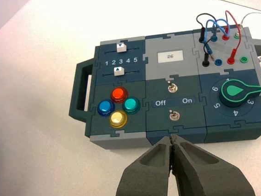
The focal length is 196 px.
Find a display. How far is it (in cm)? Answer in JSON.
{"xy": [170, 56], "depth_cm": 38.5}
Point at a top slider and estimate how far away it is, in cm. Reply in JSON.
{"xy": [122, 47], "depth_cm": 39.6}
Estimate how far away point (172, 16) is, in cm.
53.9
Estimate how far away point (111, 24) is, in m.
0.559
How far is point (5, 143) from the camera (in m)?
0.462
